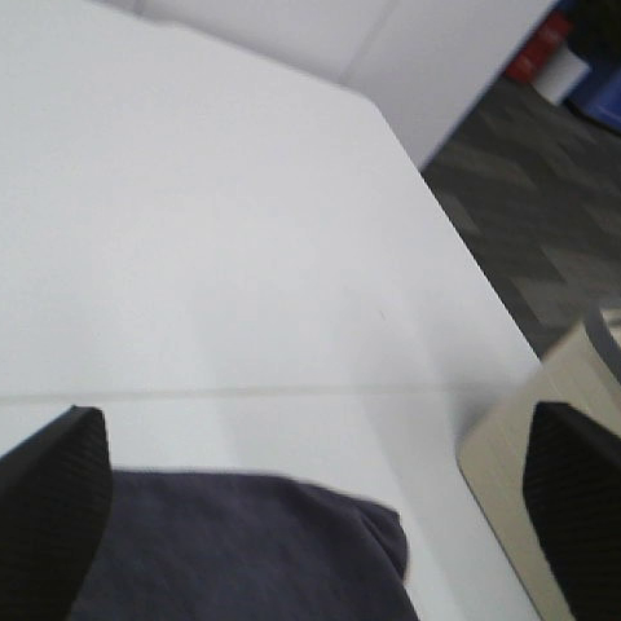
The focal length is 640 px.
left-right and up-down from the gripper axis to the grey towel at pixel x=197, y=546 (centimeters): left: 8, then down: 26
